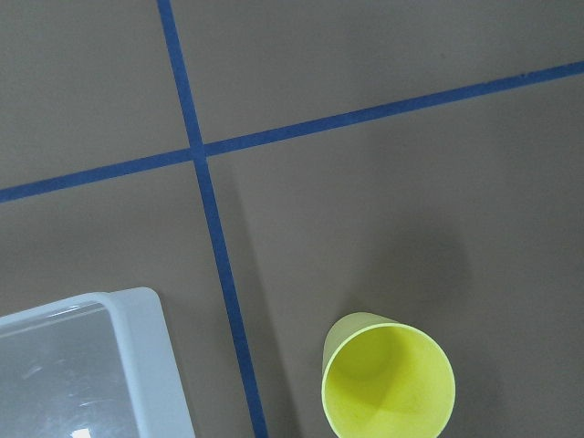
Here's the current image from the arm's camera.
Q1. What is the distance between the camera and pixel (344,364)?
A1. Approximately 31.6 cm

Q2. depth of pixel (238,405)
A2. Approximately 31.6 cm

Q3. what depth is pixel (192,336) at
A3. Approximately 31.6 cm

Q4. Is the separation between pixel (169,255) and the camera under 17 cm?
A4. No

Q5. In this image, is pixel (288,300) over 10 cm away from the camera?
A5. Yes

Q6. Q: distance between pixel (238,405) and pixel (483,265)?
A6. Approximately 21.3 cm

